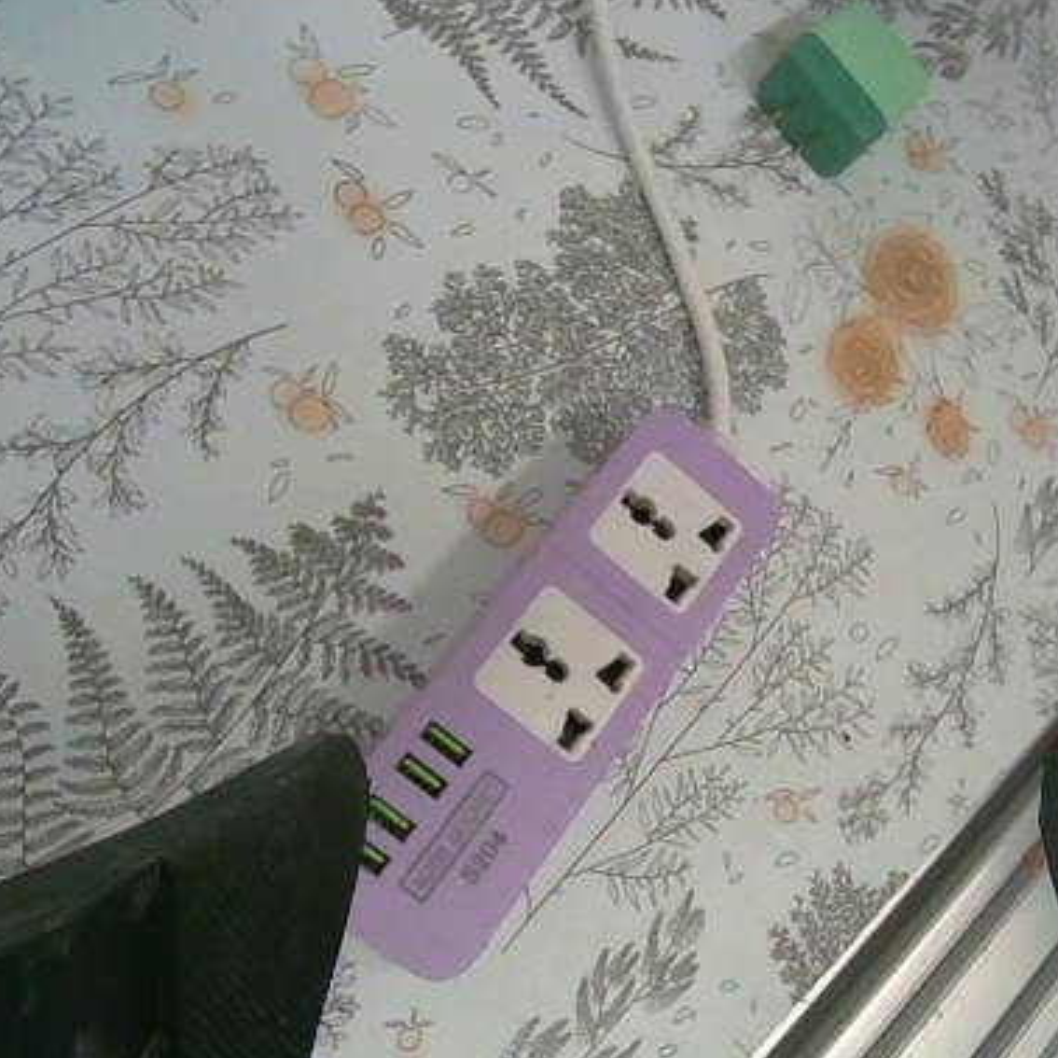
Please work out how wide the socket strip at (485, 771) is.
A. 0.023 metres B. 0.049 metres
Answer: B
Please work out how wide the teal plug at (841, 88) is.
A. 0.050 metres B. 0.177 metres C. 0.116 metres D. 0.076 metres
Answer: A
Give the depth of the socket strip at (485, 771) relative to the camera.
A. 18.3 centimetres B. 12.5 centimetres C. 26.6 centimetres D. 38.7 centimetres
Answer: C
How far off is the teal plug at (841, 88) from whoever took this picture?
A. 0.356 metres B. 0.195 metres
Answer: A
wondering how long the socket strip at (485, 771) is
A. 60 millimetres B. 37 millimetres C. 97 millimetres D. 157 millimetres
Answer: D
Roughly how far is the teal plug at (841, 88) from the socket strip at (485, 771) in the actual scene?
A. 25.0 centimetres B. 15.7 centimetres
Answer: A
